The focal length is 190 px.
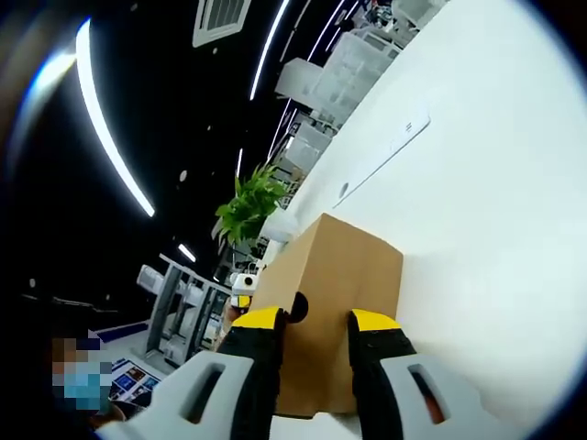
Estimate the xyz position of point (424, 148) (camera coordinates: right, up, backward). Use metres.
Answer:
(0.173, 0.108, -0.232)

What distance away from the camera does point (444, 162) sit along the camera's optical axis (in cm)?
18.3

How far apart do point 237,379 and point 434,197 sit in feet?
0.766

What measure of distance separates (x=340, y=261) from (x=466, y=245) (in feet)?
0.376

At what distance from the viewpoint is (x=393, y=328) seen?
8.0 centimetres

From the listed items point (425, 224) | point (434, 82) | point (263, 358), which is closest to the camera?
point (263, 358)

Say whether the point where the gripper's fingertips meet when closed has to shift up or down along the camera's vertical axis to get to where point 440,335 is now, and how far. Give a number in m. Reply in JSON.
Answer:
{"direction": "down", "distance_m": 0.036}

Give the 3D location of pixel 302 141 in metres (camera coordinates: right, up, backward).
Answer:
(-0.045, 0.803, -1.802)

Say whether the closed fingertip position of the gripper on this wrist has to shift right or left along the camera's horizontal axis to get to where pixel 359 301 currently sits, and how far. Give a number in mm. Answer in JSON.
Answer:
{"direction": "right", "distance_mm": 25}

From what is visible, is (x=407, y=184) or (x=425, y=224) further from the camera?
(x=407, y=184)

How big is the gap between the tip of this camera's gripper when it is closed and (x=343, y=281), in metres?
0.021

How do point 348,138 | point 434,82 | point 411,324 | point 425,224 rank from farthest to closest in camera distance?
point 348,138 > point 434,82 > point 425,224 > point 411,324

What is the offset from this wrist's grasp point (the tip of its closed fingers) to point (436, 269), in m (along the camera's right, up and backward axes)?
(0.109, 0.012, -0.019)

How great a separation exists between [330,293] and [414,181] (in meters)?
0.203

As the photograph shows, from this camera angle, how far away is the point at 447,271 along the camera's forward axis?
0.436ft

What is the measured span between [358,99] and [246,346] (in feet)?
3.586

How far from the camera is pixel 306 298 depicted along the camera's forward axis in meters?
0.111

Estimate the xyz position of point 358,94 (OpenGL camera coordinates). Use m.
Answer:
(0.269, 0.668, -0.825)

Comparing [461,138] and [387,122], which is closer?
[461,138]

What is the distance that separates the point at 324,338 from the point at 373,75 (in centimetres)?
103.6

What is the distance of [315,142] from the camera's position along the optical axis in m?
1.777

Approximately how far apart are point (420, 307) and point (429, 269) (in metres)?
0.037

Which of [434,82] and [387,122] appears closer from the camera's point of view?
[434,82]

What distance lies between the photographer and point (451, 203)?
15.6 cm

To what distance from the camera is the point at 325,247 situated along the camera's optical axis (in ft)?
0.418

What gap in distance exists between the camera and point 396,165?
0.295m

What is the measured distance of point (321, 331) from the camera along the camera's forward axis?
0.348 ft
